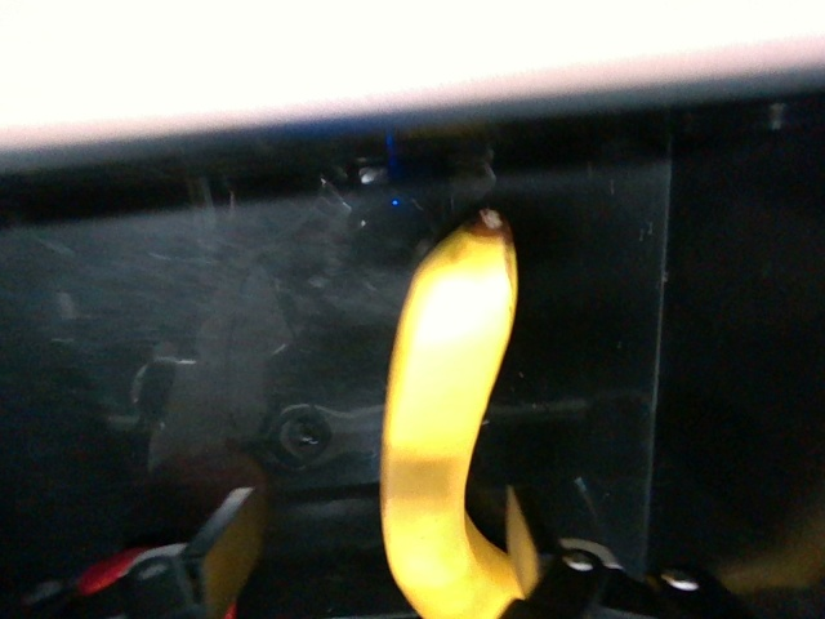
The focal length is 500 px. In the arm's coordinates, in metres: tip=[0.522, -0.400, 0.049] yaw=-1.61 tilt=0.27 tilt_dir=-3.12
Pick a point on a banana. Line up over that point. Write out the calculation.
Banana: pixel (451, 573)
Going straight down, the gripper lands at: (386, 478)
Offset right in the image ≈ 0.023 m
Offset up in the image ≈ -0.044 m
Image right, in the arm's axes = (cos(yaw), sin(yaw)) = (cos(-1.61), sin(-1.61)) = (-0.039, -0.999)
Image up, in the arm's axes = (-sin(yaw), cos(yaw)) = (0.999, -0.039)
Move = offset right * image right + offset up * image up = 0.023 * (-0.039, -0.999) + (-0.044) * (0.999, -0.039) = (-0.045, -0.021) m
Goal = tip + move = (0.522, -0.400) + (-0.045, -0.021) = (0.477, -0.421) m
Length of the move = sqrt((-0.045)^2 + (-0.021)^2) = 0.050 m
Lined up to begin with (within 0.02 m)? 0.050 >= 0.02, so no
